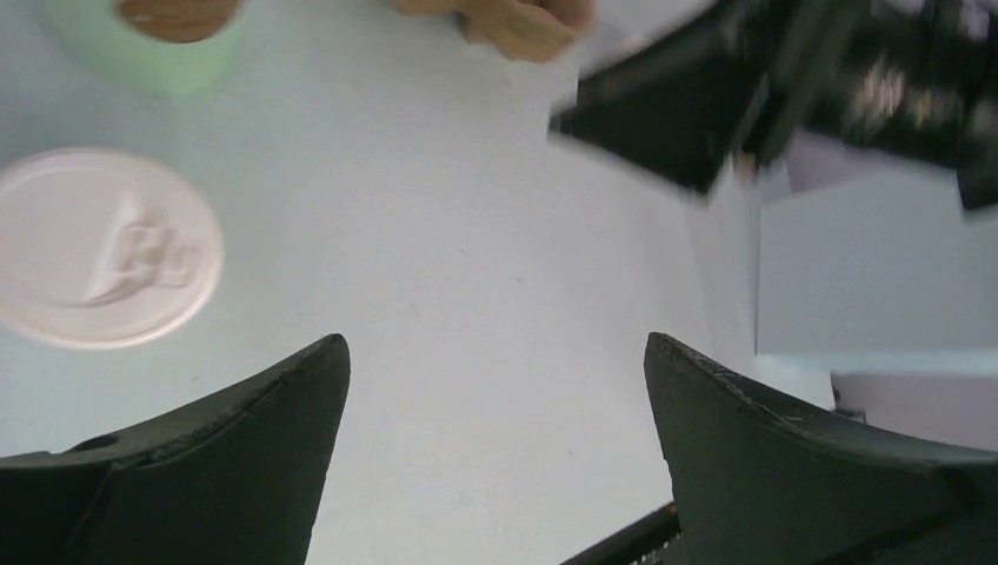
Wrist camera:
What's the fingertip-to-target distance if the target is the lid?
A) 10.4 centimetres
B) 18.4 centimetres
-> B
